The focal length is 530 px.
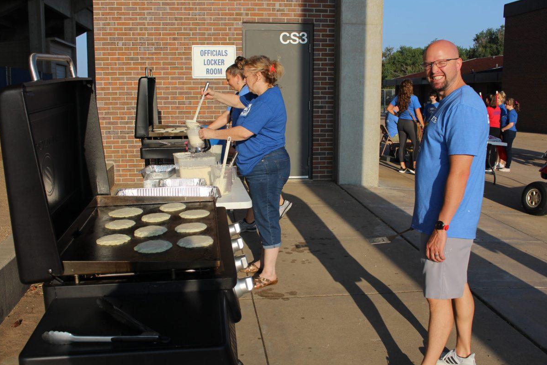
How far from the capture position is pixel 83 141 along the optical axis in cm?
286

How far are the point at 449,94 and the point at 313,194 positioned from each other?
543 cm

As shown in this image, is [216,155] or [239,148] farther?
[216,155]

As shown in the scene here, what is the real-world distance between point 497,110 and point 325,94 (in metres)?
5.58

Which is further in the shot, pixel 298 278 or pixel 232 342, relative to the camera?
pixel 298 278

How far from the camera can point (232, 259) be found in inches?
87.4

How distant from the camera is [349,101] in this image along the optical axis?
28.5 ft

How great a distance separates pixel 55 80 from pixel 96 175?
79cm

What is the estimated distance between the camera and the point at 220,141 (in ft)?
20.6

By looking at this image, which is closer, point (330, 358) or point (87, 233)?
point (87, 233)

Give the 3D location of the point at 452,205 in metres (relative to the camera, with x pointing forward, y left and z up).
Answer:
(2.69, -0.92, -0.12)

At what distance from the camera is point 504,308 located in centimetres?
417

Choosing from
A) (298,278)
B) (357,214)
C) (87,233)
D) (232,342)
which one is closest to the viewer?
(232,342)

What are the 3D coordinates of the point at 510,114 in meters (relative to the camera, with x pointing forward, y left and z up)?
(12.30, -5.55, 1.59)

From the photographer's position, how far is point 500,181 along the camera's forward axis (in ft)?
35.0

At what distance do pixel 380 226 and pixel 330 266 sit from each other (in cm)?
164

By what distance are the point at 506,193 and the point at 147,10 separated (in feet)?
22.8

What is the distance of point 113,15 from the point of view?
8.45m

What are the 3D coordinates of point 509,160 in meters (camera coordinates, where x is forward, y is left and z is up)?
(12.14, -5.44, 0.51)

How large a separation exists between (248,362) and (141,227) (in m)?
1.33

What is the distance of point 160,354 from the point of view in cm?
168

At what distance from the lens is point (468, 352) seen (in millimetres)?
3182

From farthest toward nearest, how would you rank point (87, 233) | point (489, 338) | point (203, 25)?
point (203, 25)
point (489, 338)
point (87, 233)
